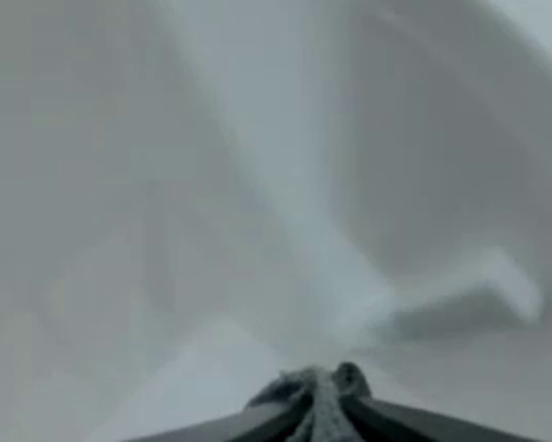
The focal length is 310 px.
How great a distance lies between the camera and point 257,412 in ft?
0.285

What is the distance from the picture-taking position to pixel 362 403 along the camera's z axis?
3.36 inches

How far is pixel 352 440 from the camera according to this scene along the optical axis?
0.077 m

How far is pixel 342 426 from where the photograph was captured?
0.270ft
